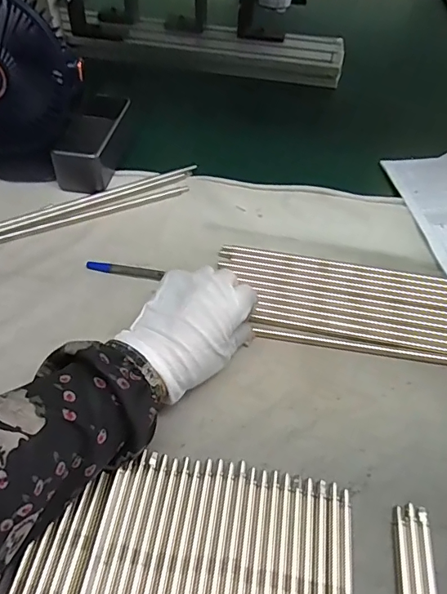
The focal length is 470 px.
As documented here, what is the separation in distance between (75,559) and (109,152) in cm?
65.8

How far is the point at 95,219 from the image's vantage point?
511 mm

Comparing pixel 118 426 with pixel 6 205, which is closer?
pixel 118 426

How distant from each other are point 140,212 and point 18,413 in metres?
0.302

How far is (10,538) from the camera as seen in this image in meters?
0.255

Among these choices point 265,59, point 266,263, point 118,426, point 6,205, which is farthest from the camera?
point 265,59

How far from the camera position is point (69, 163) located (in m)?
0.510

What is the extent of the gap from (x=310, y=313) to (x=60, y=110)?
326mm

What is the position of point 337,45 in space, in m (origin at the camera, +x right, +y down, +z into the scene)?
(0.174, -0.385, 0.727)

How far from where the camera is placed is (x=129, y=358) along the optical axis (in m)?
0.317

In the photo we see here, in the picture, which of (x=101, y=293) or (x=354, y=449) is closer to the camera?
(x=354, y=449)

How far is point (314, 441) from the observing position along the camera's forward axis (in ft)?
1.152

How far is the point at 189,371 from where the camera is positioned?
1.110 feet

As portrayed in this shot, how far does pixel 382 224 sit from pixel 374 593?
1.145ft

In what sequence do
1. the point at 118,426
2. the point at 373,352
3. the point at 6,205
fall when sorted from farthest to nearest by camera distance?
the point at 6,205, the point at 373,352, the point at 118,426

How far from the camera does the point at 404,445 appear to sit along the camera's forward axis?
0.348 m

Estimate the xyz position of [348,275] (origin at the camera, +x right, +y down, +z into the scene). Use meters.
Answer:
(0.121, -0.021, 0.457)

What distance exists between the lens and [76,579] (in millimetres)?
286

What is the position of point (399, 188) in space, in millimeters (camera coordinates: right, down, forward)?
(203, -126, 547)

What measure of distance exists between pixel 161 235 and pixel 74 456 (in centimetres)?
26.5

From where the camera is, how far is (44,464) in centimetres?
26.0

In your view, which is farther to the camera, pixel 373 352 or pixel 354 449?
pixel 373 352

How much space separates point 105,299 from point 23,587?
0.761ft
